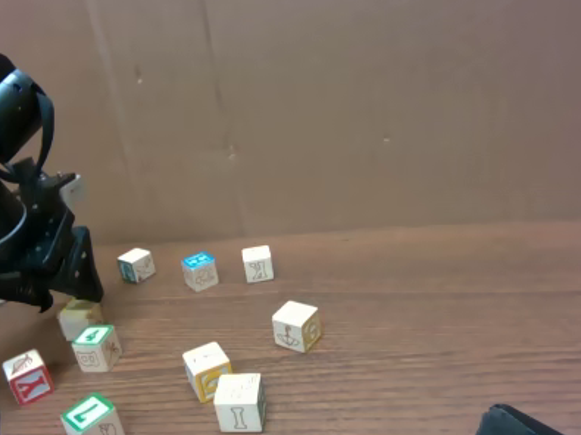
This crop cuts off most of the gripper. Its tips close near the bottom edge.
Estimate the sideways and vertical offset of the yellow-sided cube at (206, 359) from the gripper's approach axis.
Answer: Go 0.036 metres to the left and 0.160 metres down.
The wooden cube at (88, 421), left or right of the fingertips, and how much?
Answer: 0.113 metres to the left, roughly.
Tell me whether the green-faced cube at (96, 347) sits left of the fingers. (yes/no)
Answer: Yes.
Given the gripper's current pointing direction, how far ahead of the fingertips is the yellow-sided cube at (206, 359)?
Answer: 0.233 metres along the approach axis.
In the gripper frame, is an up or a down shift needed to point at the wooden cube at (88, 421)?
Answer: In gripper coordinates, the vertical direction toward the wooden cube at (88, 421) is down.
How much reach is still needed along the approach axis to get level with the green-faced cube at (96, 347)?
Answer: About 0.272 metres.
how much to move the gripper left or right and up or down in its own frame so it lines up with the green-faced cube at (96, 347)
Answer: To line the gripper up with the green-faced cube at (96, 347) in its own frame, it should move 0.137 metres to the left and 0.178 metres down.
